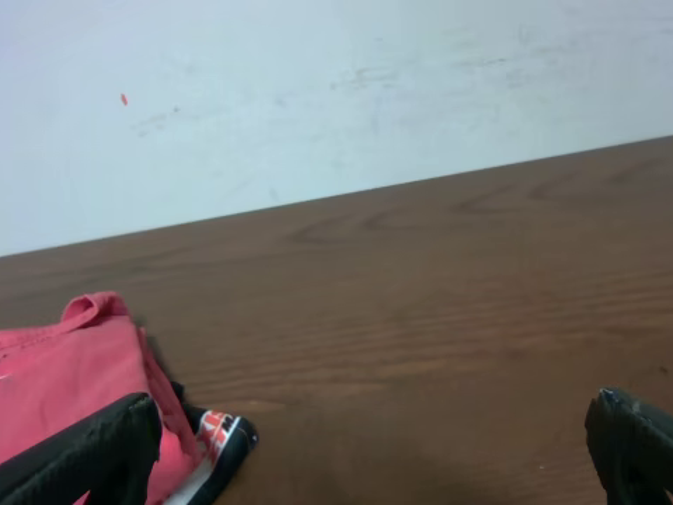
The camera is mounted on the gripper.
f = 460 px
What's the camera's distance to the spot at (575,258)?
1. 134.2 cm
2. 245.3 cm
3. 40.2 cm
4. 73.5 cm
3.
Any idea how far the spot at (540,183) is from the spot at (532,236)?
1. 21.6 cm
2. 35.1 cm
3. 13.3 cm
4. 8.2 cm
3.
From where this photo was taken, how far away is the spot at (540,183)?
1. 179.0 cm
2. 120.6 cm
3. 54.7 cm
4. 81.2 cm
3.
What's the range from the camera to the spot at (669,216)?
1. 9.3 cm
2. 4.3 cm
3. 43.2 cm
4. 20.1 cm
3.
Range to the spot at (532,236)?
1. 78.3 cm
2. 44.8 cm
2.
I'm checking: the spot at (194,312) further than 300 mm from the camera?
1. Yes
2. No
1.
